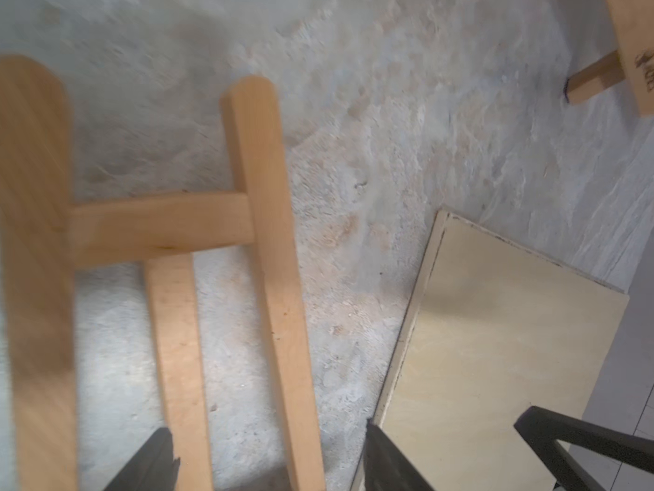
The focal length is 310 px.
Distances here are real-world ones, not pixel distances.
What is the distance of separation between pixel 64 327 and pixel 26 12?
0.314 ft

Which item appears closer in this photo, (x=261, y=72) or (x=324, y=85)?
(x=261, y=72)

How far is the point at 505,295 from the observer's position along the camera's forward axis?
1.025 ft

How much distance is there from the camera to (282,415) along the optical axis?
5.96 inches

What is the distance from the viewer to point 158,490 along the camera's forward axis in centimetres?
6.9

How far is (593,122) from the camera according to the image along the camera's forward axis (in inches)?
13.38

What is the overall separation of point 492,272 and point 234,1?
0.866 ft

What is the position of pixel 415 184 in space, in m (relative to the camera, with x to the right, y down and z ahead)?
(0.053, -0.036, 0.213)

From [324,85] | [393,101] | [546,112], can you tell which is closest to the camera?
[324,85]

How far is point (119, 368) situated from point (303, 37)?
0.534 ft

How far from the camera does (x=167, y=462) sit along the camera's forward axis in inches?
3.00

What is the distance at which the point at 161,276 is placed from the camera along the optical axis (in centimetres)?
11.0

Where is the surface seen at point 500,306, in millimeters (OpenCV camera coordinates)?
(150, 52, 311)

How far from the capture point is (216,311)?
14.6cm

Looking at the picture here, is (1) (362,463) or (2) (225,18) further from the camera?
(1) (362,463)

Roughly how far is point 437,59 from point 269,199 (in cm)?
14.7

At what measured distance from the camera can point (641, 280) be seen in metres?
0.55

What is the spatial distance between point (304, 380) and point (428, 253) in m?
0.13

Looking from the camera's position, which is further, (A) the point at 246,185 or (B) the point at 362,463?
(B) the point at 362,463

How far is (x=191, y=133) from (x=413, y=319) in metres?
0.19

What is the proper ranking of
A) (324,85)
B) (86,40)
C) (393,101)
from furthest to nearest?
(393,101) → (324,85) → (86,40)

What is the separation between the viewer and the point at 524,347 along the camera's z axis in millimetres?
358

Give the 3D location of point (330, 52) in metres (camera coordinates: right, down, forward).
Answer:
(0.000, -0.087, 0.157)
